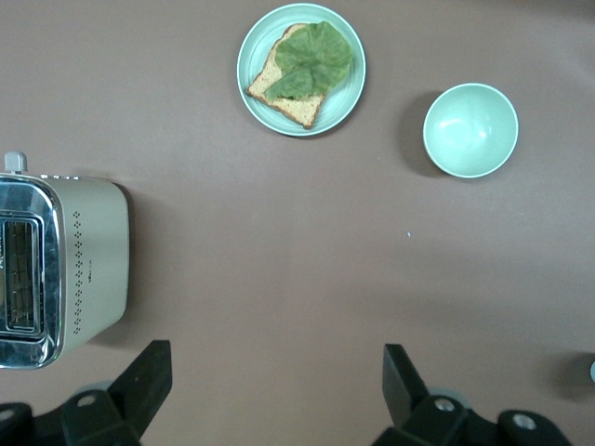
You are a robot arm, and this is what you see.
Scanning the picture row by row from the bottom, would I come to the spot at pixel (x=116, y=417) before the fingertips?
yep

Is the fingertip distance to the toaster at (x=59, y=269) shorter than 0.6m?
yep

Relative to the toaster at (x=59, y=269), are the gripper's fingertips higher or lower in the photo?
lower

